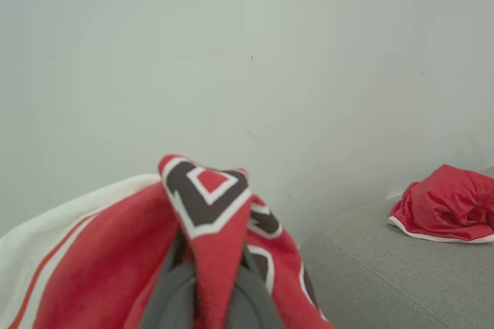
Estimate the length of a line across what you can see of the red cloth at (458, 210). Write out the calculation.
Actual size ≈ 11.1 cm
Edges: (453, 241), (465, 170)
Size in pixels = √((465 − 453)² + (241 − 170)²) = 72 px
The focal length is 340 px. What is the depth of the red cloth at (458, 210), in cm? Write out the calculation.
Distance = focal length × actual size / size in pixels = 340 × 11.1 / 72 = 52.4 cm
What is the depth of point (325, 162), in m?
0.872
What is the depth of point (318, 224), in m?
0.958
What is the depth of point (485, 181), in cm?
49.6
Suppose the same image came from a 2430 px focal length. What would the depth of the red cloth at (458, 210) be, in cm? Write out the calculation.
Distance = focal length × actual size / size in pixels = 2430 × 11.1 / 72 = 374.6 cm
